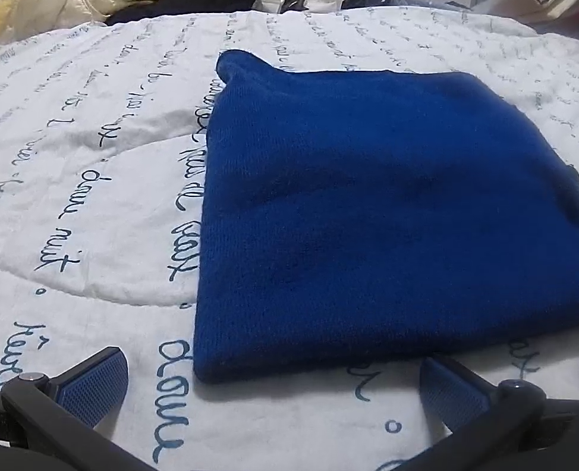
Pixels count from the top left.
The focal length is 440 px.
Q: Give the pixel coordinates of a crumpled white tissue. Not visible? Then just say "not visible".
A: not visible
Q: Does the gap between the lens and point column 217, row 426 exceed 300 mm?
A: no
Q: Where in the image do you see a blue knit garment, and how far from the camera (in mm)? Not visible? Then just say "not visible".
A: column 388, row 209, 184 mm
